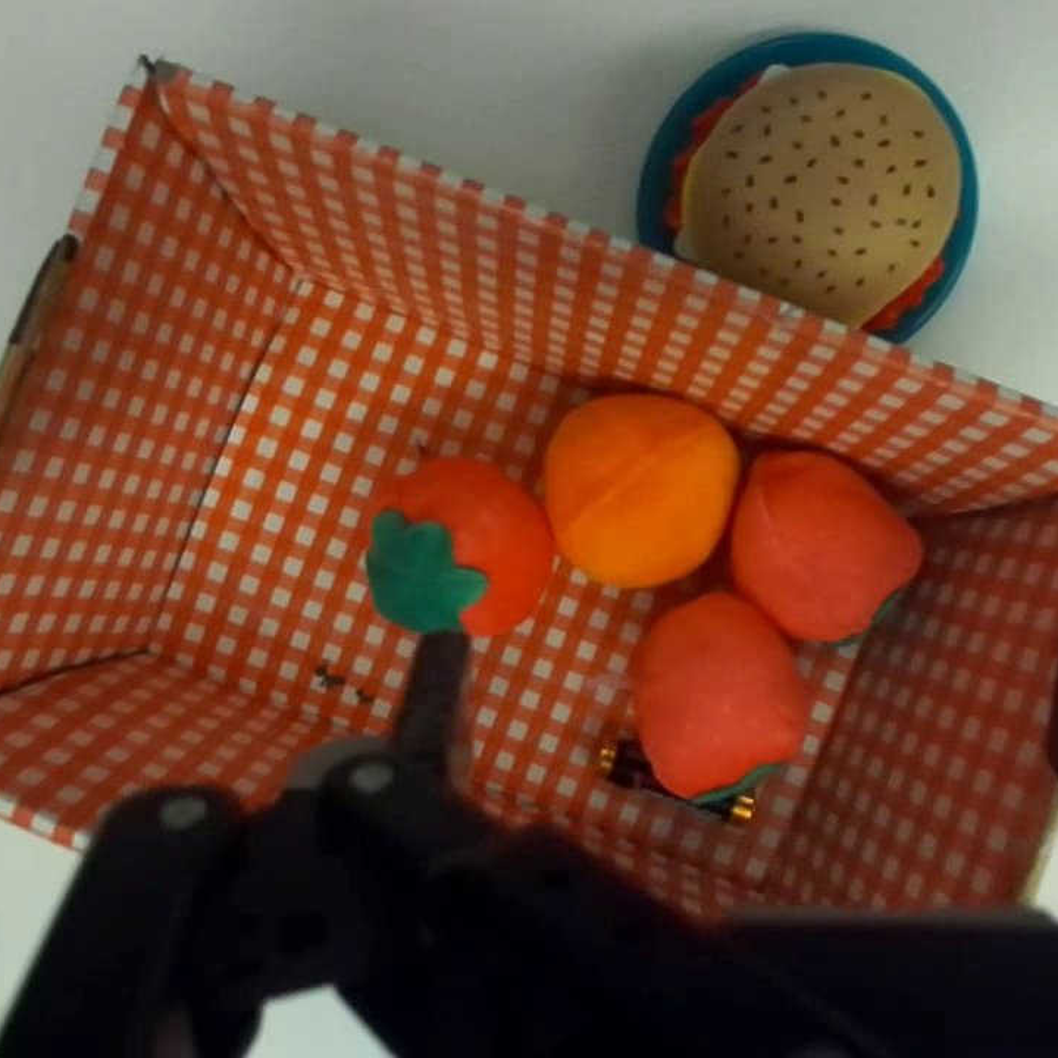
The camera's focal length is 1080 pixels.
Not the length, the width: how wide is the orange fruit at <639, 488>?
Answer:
roughly 55 mm
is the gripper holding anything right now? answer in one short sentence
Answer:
no, it isn't holding anything, but a fingertip is right by the round red thing with the green leafy top.
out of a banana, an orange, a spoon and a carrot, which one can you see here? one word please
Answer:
orange
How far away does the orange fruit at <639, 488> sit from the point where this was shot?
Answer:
roughly 301 mm
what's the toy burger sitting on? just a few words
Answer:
a round blue plate
